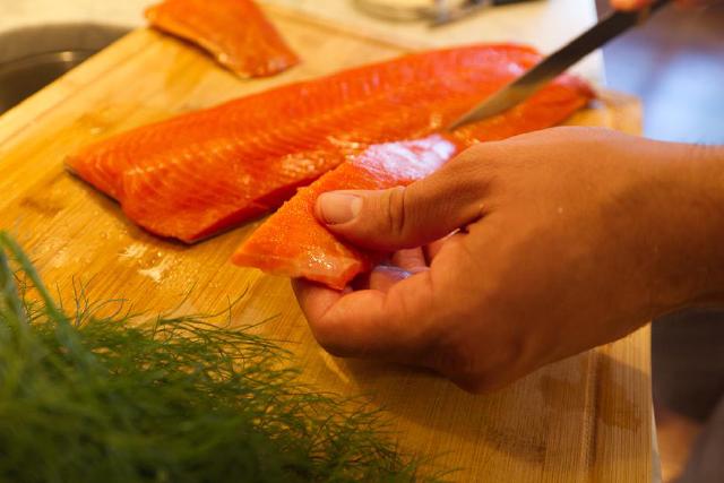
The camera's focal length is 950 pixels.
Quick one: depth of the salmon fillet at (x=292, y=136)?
Around 487 millimeters.

